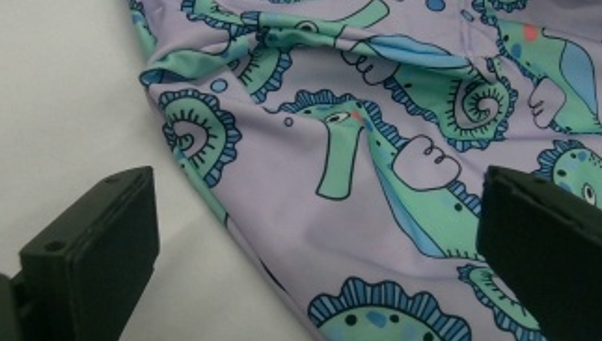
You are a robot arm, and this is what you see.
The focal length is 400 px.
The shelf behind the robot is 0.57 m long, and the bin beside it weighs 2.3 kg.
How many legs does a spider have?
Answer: Eight legs
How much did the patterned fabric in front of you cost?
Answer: I can't tell the fabric's price from a photo.
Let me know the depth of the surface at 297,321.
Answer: About 11.3 cm
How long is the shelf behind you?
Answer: The shelf behind me is 0.57 m long.
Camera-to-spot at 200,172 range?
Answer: About 12.3 cm
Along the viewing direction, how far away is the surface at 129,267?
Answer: About 7.6 cm
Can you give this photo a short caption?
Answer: Seahorse-print fabric between two gripper fingers
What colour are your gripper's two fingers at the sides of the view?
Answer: Black
